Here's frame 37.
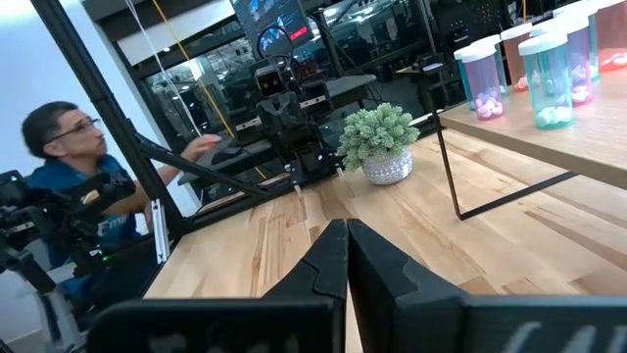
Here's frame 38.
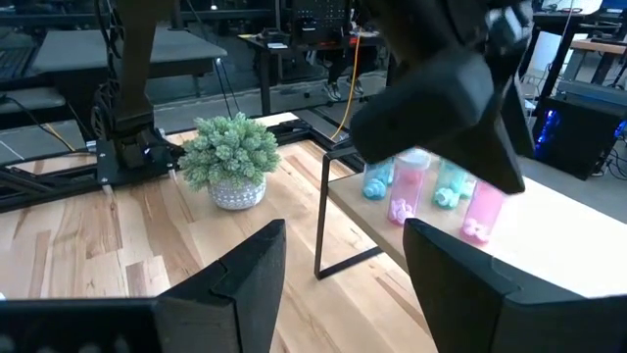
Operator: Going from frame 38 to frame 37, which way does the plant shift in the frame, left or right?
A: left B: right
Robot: B
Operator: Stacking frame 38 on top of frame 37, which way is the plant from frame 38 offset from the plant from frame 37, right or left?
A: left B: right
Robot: A
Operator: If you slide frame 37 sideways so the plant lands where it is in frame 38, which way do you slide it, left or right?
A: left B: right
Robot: A
